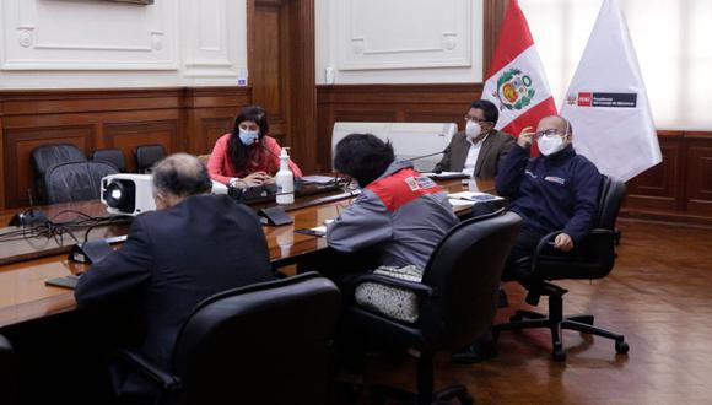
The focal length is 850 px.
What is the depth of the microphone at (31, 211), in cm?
347.1
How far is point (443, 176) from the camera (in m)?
5.17
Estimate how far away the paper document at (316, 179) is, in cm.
473.0
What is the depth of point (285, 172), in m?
4.04
